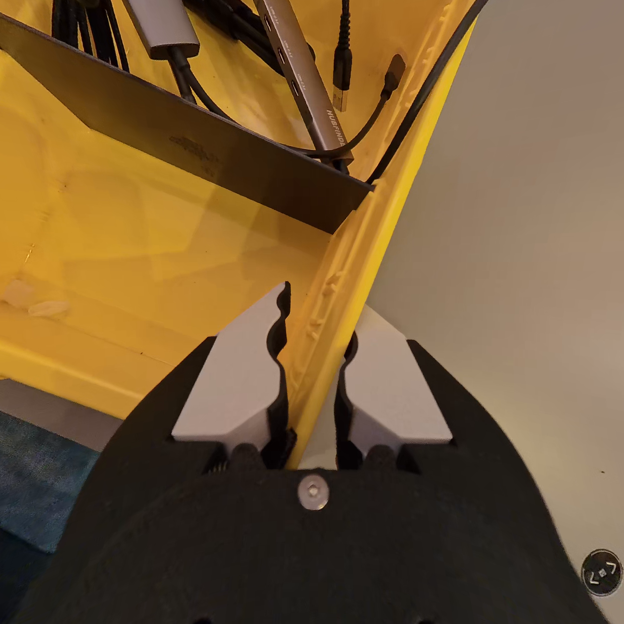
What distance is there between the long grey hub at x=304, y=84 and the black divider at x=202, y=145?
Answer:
6.2cm
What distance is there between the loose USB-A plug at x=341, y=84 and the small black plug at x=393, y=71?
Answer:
3.9cm
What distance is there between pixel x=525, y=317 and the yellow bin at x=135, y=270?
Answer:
29.0cm
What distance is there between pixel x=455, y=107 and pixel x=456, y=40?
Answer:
14.1cm
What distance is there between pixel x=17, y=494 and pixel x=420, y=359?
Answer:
33.6cm
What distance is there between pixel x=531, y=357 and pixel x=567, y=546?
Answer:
14.7cm
